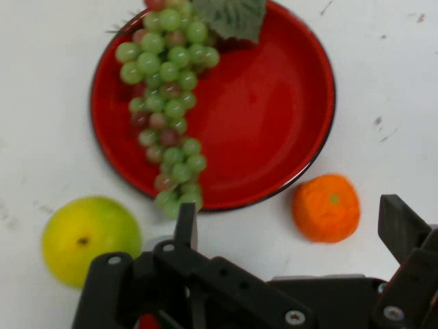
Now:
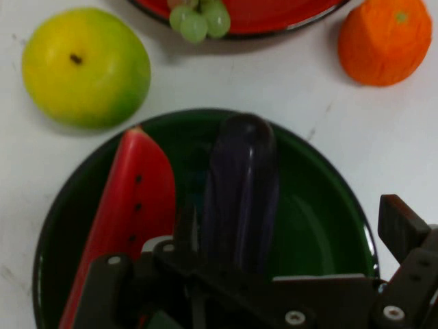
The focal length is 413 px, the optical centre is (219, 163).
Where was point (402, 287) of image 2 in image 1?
on the gripper
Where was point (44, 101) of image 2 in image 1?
[57, 275]
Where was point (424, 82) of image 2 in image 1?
[365, 238]
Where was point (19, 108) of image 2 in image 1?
[38, 268]
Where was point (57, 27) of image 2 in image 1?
[68, 218]
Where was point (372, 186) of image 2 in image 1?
out of view
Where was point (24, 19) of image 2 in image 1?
[44, 192]
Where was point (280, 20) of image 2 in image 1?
[244, 192]
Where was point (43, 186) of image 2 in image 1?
out of view
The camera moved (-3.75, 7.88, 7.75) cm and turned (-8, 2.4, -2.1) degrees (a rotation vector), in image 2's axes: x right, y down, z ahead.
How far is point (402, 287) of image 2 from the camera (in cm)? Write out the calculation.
Match in image 1: it moves with the camera, so can't triangulate
Depth by eye ≈ 10.2 cm
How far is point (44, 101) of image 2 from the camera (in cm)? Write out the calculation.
Match in image 1: (57, 275)
Lens distortion: small
Without the rotation = (57, 275) rotated by (8, -2.4, 2.1) degrees = (38, 210)
Disparity in y = 210 − 101 = 109 px
Pixels from centre = 210 − 163 = 47 px
Depth = (focal length × move down − pixels from centre × move ahead) / disparity = (413 × 7.88 − 47 × 7.75) / 109 = (3254.44 − 364.25) / 109 = 2890.19 / 109 = 26.5 cm
